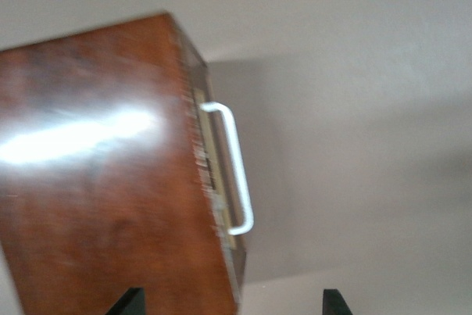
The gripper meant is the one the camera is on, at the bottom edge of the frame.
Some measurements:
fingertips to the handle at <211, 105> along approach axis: 21.8 centimeters.
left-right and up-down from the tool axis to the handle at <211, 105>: Left by 4.0 centimeters and up by 14.7 centimeters.
